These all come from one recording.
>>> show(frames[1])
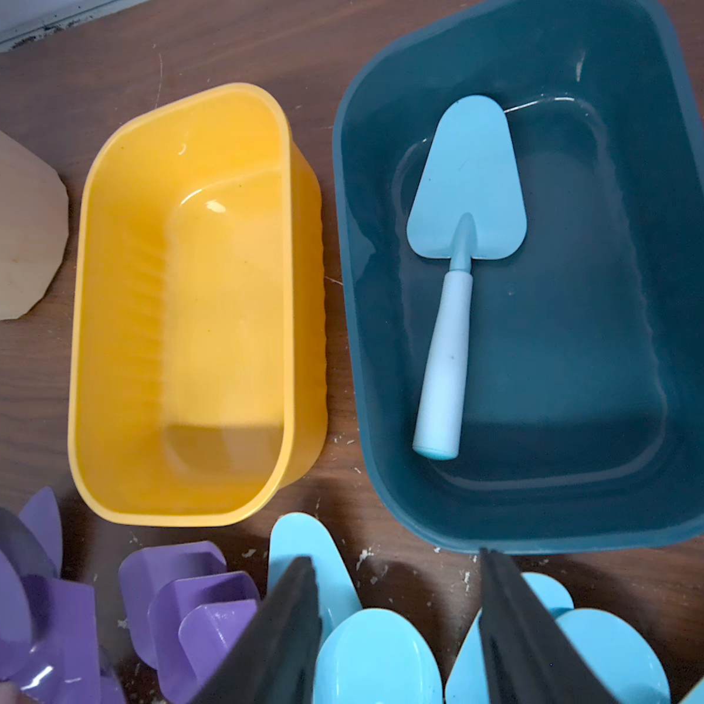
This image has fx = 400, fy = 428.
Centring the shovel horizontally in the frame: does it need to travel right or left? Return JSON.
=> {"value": "left"}
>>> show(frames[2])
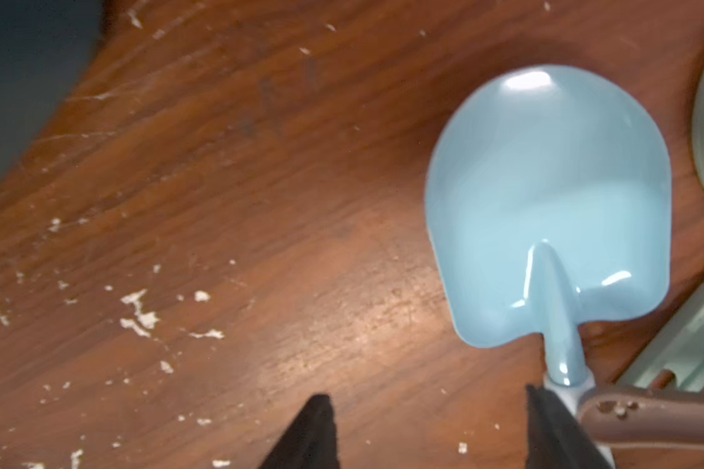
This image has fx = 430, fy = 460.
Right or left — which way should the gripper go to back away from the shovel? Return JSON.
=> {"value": "left"}
